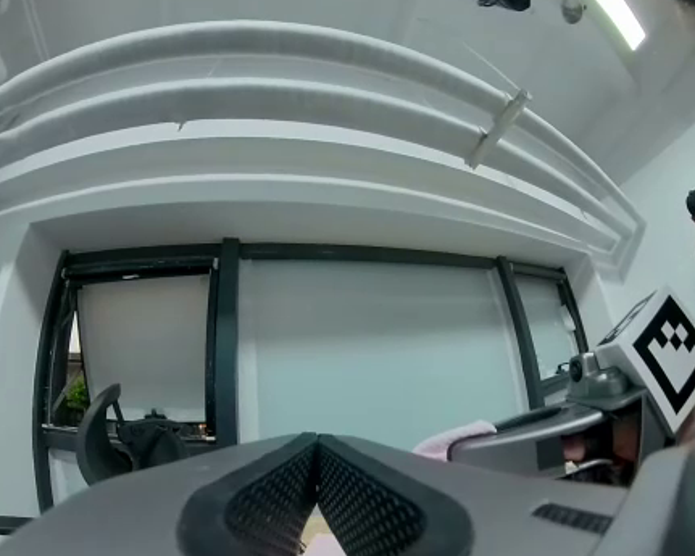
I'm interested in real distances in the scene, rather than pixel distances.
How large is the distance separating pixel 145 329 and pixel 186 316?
0.219 metres

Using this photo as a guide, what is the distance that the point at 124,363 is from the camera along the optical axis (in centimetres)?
83.1

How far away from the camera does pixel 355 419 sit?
94.5 cm

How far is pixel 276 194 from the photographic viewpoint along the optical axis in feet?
3.039

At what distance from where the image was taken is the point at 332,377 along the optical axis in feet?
3.291

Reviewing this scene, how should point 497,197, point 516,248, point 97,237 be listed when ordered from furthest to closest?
point 516,248 → point 497,197 → point 97,237

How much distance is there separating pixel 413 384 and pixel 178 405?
114.8cm

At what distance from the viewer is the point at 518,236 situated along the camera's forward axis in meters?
1.345

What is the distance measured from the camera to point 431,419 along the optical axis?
3.412 ft

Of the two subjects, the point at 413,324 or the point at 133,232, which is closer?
the point at 133,232

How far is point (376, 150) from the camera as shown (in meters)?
1.034

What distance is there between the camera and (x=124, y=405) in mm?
795

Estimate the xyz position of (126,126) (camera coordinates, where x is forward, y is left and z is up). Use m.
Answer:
(0.610, 0.747, 0.586)

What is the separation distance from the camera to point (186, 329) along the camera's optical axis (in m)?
0.945

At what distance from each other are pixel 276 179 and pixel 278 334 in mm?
662

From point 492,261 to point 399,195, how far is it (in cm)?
91.5

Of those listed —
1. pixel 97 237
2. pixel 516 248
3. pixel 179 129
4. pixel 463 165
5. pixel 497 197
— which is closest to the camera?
pixel 179 129

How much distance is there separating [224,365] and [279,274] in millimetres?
511

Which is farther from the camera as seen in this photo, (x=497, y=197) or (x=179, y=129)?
(x=497, y=197)

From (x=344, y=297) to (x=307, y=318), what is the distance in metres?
0.219

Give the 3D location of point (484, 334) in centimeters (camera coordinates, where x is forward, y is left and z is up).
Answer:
(136.5, -83.3, -31.4)

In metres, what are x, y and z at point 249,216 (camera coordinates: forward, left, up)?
(0.954, 0.396, 0.262)

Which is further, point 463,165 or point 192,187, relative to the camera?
point 463,165
